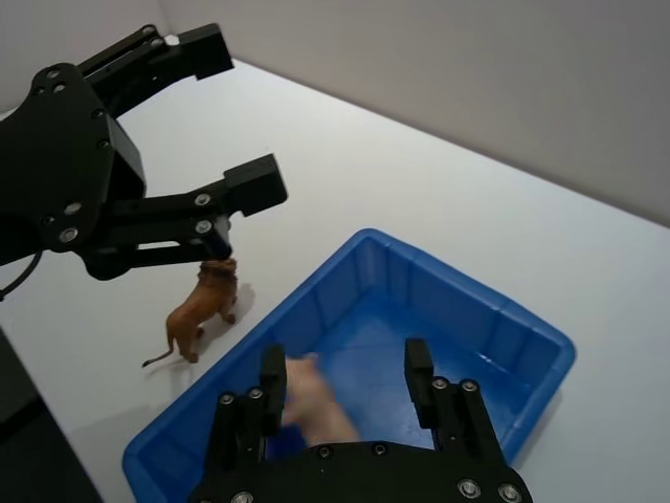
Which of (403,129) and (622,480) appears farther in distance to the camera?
(403,129)

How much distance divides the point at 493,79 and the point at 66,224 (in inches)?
17.14

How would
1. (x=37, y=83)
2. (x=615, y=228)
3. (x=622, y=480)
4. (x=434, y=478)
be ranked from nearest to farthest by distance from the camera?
1. (x=434, y=478)
2. (x=37, y=83)
3. (x=622, y=480)
4. (x=615, y=228)

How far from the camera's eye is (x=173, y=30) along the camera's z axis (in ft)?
2.690

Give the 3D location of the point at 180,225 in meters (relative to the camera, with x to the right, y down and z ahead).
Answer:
(-0.050, -0.009, 0.134)

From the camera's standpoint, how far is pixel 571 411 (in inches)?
11.93

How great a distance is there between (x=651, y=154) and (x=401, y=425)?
0.332 metres

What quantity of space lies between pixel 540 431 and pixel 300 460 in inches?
10.15

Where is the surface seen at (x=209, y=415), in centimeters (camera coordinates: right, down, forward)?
(-8.6, 11.4, 28.6)

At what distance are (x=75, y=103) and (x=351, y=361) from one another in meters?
0.264

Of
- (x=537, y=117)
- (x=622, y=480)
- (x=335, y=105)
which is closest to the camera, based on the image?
(x=622, y=480)

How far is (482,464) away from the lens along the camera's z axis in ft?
0.347

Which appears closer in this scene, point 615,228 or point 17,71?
point 615,228

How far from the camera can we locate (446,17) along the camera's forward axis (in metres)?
0.429

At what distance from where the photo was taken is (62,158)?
14.2cm

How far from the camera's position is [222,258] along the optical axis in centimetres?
13.9

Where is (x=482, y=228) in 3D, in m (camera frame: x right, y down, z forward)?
(0.153, -0.024, 0.422)

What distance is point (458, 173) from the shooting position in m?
0.476

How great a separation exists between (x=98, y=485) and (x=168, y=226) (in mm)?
284

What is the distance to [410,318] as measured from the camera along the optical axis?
14.23 inches

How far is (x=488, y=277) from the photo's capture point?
1.266ft

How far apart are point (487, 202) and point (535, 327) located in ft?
0.664

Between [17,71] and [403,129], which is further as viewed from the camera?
[17,71]
